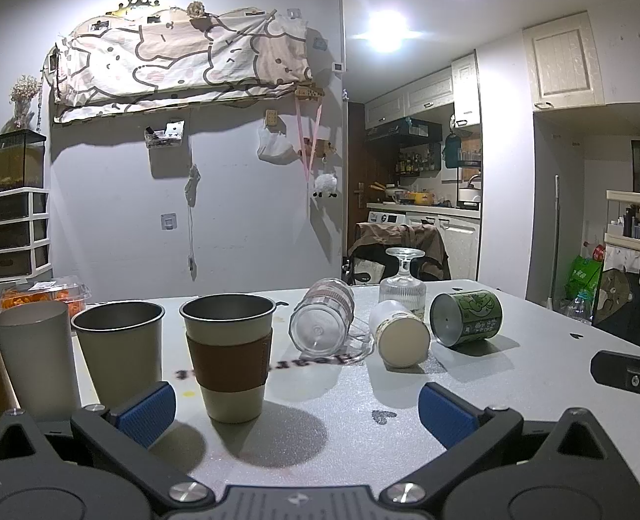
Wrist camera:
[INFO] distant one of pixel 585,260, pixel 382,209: Pixel 382,209.
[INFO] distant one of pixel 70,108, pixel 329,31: Pixel 329,31.
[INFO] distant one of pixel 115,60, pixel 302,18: Pixel 302,18.
